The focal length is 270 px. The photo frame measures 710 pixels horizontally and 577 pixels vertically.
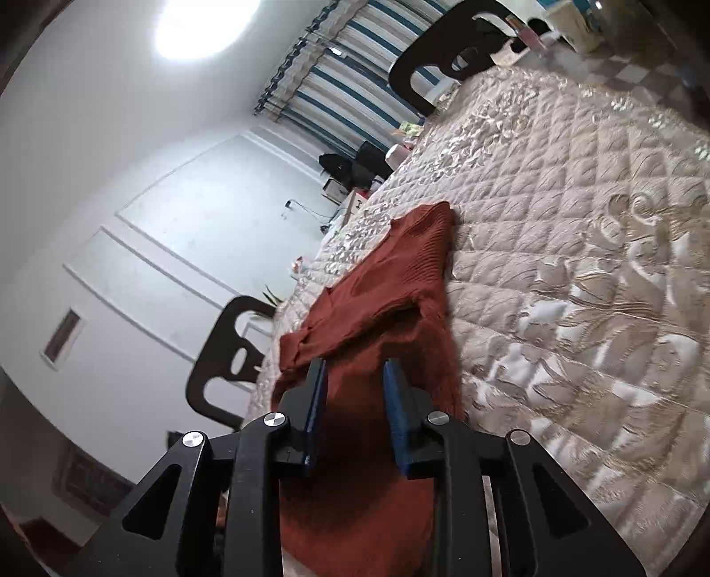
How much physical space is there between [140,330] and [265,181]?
7.139 ft

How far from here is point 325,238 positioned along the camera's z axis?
2623 millimetres

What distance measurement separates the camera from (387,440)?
175 millimetres

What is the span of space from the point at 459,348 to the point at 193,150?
3.38 metres

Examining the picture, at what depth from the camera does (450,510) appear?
0.144 ft

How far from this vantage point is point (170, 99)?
5.808 ft

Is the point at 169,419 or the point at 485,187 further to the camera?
the point at 169,419

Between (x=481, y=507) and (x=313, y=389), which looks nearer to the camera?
(x=481, y=507)

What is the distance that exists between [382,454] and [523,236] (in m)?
0.19

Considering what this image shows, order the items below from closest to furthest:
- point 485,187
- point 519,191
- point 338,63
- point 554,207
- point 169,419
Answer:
point 554,207, point 519,191, point 485,187, point 169,419, point 338,63

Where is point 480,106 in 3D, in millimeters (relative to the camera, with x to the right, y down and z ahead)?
(215, -322, 340)

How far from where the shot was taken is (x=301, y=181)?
3.27 metres

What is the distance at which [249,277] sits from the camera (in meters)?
2.08

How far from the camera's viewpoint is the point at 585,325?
0.328 ft

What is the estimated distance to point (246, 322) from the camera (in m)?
1.87

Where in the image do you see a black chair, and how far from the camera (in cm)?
[226,360], 71.7 cm

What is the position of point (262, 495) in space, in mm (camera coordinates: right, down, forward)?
(-21, 46, 49)

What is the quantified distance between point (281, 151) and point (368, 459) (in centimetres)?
401.3
